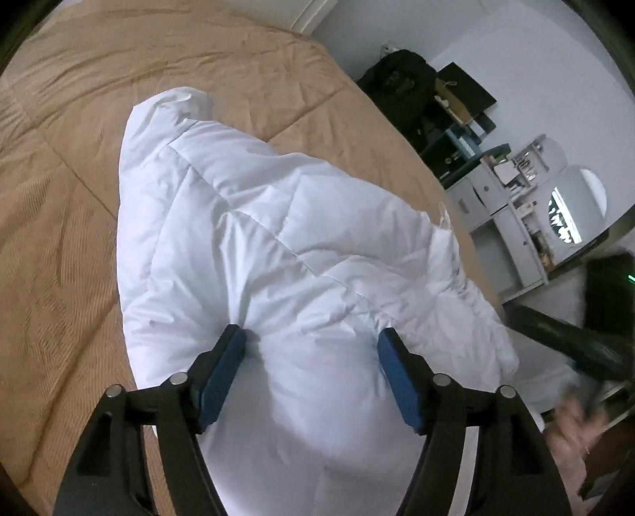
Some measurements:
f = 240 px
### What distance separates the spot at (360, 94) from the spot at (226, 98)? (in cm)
69.5 cm

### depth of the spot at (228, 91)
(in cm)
39.9 cm

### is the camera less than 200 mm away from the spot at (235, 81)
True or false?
false

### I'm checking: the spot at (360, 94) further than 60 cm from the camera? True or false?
true

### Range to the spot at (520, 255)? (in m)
1.096 m

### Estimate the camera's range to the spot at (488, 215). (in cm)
119.7 cm

